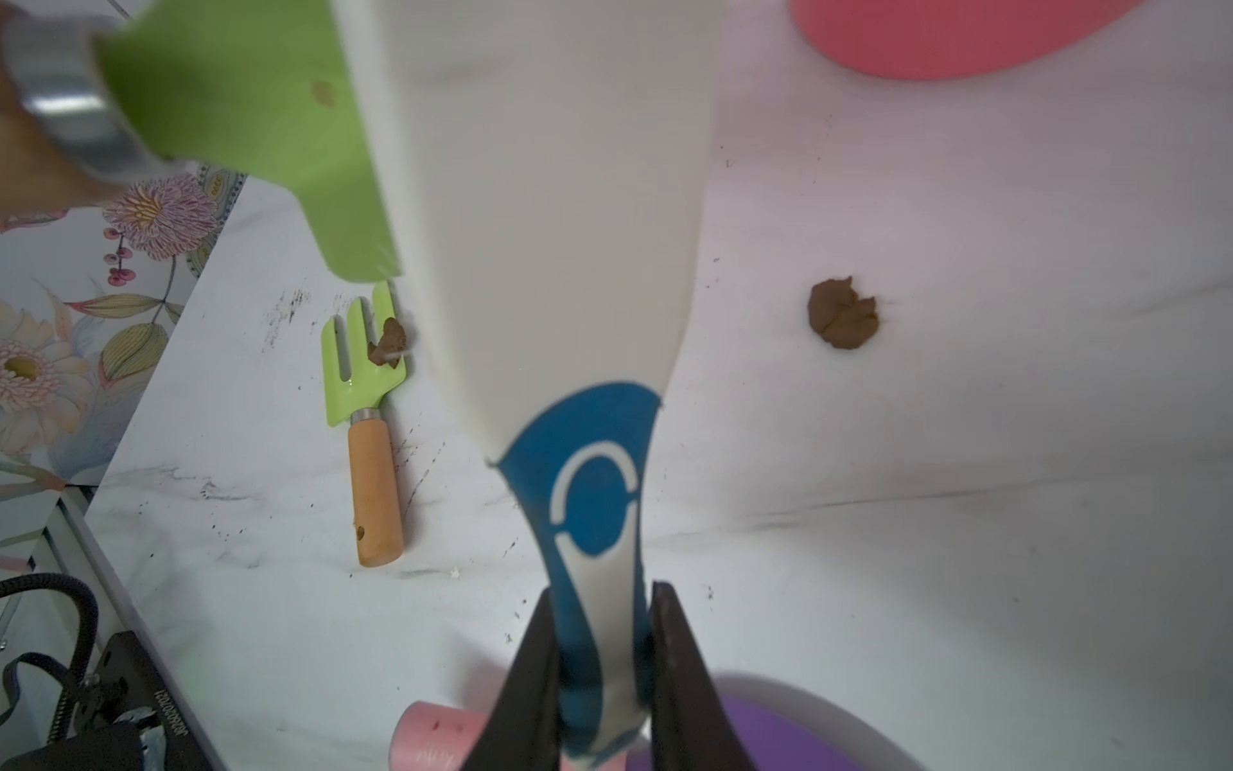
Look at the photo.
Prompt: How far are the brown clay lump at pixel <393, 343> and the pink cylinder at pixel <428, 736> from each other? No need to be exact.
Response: 20cm.

